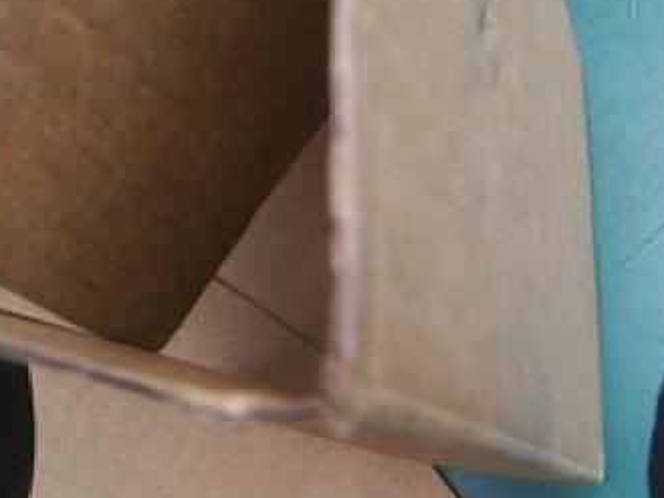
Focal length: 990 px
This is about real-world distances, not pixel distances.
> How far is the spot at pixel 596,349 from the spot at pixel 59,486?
0.149 m
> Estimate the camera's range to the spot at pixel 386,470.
0.253 m
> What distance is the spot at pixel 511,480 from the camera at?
0.244 m
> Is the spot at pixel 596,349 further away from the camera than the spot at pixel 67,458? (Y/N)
N
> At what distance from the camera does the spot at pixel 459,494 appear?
0.247 m
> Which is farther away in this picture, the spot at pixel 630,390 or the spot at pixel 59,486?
the spot at pixel 59,486
